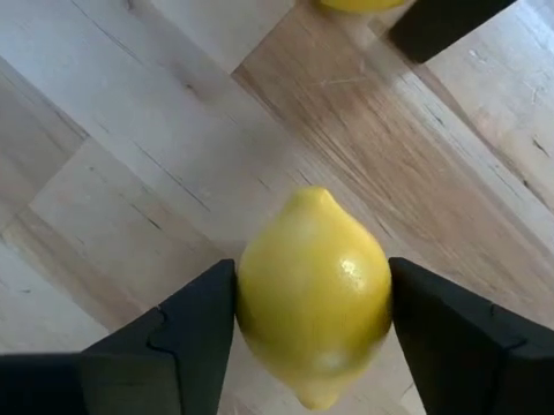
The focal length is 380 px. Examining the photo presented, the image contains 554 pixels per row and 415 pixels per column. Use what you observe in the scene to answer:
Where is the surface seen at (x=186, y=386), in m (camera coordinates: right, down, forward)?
(-0.015, 0.030, 0.063)

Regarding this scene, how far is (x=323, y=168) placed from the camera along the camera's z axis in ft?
0.415

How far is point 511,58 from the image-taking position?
13.0 centimetres

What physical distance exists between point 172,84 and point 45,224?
0.060 meters

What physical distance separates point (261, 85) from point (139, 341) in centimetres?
9.0

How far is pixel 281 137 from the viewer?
0.125 meters

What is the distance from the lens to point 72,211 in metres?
0.120

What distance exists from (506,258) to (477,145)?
0.138 feet

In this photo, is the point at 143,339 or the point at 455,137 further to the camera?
the point at 455,137

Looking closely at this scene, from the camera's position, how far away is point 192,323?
67 millimetres

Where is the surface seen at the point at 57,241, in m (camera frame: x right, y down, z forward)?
(-0.070, 0.011, 0.120)

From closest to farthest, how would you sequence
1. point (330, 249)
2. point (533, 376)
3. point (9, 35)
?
1. point (533, 376)
2. point (330, 249)
3. point (9, 35)

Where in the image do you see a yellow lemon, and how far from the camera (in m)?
(312,287), 0.092 m

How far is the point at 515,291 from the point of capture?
0.134m

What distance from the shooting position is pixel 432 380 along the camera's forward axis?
0.079m

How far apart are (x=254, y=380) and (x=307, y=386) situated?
0.036 m

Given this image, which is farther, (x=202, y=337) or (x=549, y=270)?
(x=549, y=270)

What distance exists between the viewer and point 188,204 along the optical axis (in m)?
0.123
